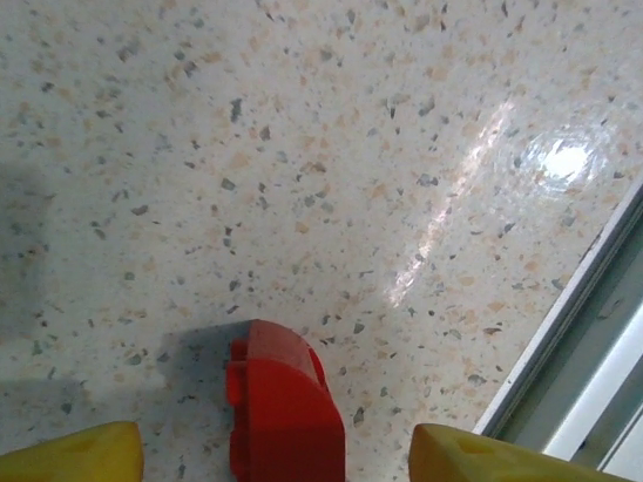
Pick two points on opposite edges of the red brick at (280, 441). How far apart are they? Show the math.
Actual size ≈ 2.4 cm
Edge pixels: (230, 444), (344, 439)
Size in pixels = √((344 - 230)² + (444 - 439)²) = 114 px
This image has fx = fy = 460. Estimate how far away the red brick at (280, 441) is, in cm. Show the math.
Depth = focal length · actual size / size in pixels = 460 · 2.4 / 114 = 9.7 cm
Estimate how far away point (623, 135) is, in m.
0.112
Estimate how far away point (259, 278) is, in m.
0.116
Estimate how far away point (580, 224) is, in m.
0.115
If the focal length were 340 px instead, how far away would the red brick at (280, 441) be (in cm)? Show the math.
Depth = focal length · actual size / size in pixels = 340 · 2.4 / 114 = 7.2 cm
